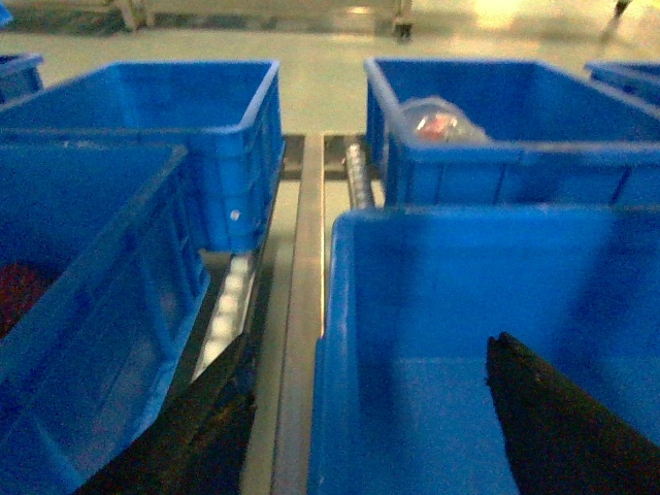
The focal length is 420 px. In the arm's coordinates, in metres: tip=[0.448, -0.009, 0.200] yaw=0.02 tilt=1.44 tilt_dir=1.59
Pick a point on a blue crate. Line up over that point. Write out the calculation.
Blue crate: pixel (113, 348)
Going straight down, the gripper lands at: (361, 491)
Error right in the picture ≈ -0.160 m
Error up in the picture ≈ 0.119 m
Picture right, in the arm's axes = (cos(yaw), sin(yaw)) = (cos(0.02), sin(0.02)) = (1.000, 0.020)
Picture up, in the arm's axes = (-sin(yaw), cos(yaw)) = (-0.020, 1.000)
Move = error right × picture right + error up × picture up = -0.160 × (1.000, 0.020) + 0.119 × (-0.020, 1.000) = (-0.162, 0.116) m
New position = tip + move = (0.448, -0.009) + (-0.162, 0.116) = (0.286, 0.107) m
Length of the move = √((-0.162)² + 0.116²) = 0.199 m
Lined up before moving (within 0.02 m)? 0.199 ≥ 0.02, so no
